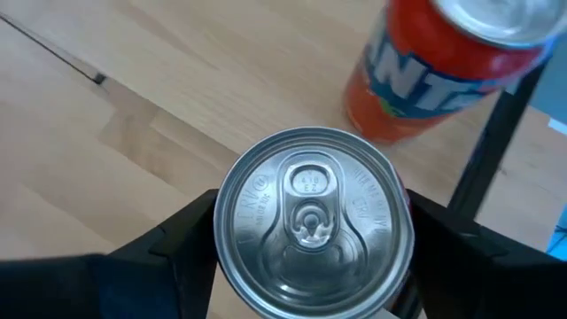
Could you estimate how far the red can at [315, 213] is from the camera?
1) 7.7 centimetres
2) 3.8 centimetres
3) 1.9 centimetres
1) 7.7 centimetres
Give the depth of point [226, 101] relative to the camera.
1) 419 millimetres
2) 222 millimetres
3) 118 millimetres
2) 222 millimetres
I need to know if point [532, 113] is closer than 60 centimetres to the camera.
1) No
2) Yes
2) Yes
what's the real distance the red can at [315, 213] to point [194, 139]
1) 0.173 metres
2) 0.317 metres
2) 0.317 metres
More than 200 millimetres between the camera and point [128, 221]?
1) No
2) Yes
2) Yes
